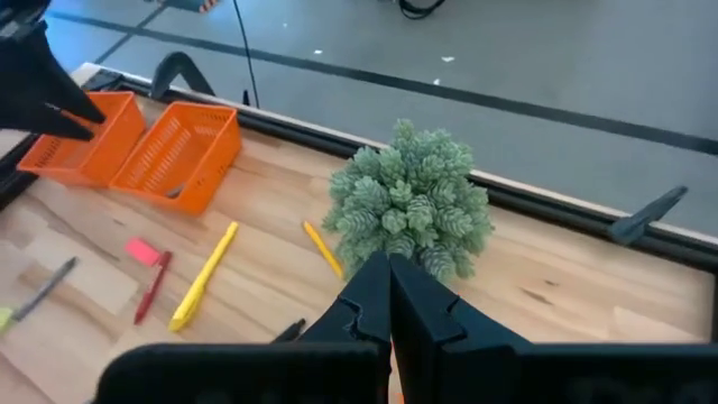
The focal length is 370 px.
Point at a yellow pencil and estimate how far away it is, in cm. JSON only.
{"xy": [185, 310], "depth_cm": 39.1}
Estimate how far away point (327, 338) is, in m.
0.06
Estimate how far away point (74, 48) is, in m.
2.51
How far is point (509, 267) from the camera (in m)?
0.36
